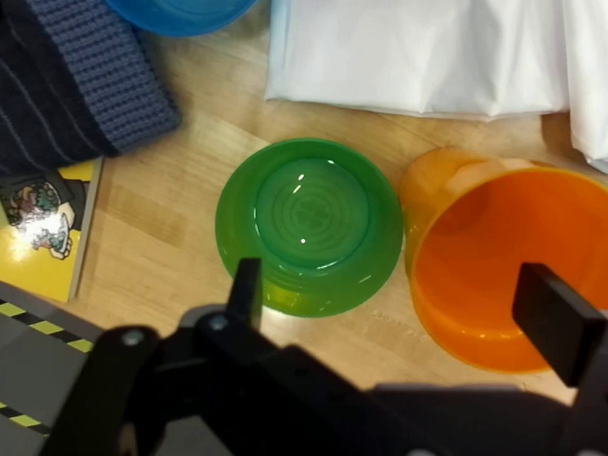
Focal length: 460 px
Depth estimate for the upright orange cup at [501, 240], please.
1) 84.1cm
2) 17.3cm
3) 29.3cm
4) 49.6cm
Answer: 3)
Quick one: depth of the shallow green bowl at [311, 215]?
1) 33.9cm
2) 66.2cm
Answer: 1)
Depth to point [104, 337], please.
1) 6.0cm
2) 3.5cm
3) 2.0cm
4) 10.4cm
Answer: 4)
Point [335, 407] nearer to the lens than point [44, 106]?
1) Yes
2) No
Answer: 1)
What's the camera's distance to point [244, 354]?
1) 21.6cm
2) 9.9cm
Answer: 2)
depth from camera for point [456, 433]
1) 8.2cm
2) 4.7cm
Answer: 1)
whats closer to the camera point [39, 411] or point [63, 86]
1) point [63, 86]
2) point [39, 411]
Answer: 1)
